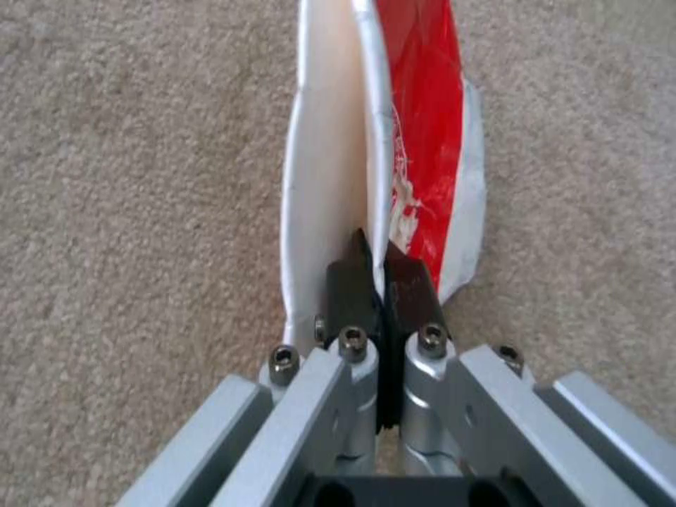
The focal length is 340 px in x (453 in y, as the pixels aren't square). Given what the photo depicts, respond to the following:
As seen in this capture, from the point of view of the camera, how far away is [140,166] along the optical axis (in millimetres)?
139

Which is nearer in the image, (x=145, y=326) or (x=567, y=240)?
(x=145, y=326)

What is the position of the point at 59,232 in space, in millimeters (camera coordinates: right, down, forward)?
(-105, -6, 128)

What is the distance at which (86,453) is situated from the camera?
0.376 ft

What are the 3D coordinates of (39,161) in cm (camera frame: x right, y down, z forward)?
(-11.6, -2.7, 13.2)

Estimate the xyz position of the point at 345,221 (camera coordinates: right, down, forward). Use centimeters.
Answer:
(0.2, -0.9, 12.9)

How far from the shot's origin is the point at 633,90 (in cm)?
21.0

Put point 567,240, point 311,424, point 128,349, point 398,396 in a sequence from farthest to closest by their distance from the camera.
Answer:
1. point 567,240
2. point 128,349
3. point 398,396
4. point 311,424

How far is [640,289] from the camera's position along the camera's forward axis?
6.99 inches

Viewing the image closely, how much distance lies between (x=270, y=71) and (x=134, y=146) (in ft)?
0.211

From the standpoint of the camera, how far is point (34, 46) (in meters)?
0.141

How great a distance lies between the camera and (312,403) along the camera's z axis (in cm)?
7.1

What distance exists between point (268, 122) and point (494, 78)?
0.413 ft

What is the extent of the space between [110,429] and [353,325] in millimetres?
91

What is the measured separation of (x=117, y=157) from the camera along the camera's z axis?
5.45 inches

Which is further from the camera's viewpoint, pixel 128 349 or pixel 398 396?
pixel 128 349

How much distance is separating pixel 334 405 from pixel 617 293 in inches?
6.84

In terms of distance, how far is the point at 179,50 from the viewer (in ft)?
0.506

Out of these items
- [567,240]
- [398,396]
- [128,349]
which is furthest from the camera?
[567,240]

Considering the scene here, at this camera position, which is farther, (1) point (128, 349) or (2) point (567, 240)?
(2) point (567, 240)

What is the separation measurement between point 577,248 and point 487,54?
0.092m

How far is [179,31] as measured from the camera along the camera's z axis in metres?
0.156

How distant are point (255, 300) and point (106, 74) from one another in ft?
0.317
